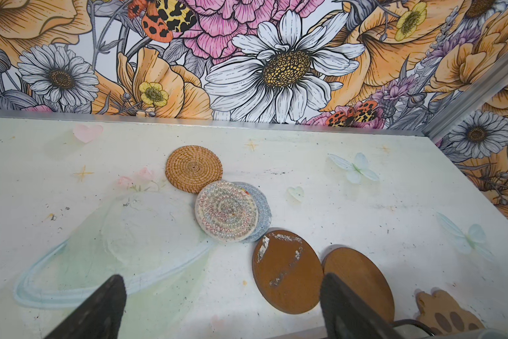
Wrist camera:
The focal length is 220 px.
Input: How far is the brown round coaster at (285, 261) located from the rattan coaster at (226, 212), in centimeters? No need to be exact. Just the number.
Output: 11
Input: How broad is the rattan coaster at (226, 212), in centimeters? No need to be exact. Just the number.
Output: 11
